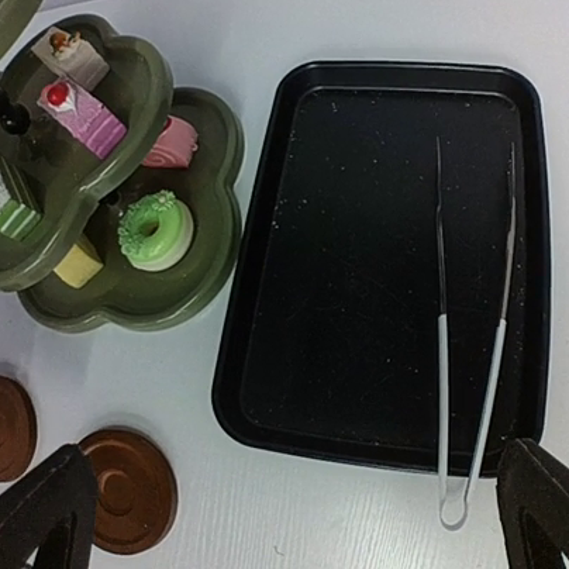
Centered and lined up on top of the black tray at pixel <327, 371>, would the green doughnut extend past both ends of it? No.
If this photo were printed as a transparency, would the green doughnut appear on the right or left when viewed face-up? Left.
Rotate the picture 90 degrees anticlockwise: which edge, top or bottom, is the green doughnut now closer to? Bottom.
If someone subtracted the length of the green doughnut from the length of the black tray at pixel <327, 371> and got a positive number, did they make an error? No.
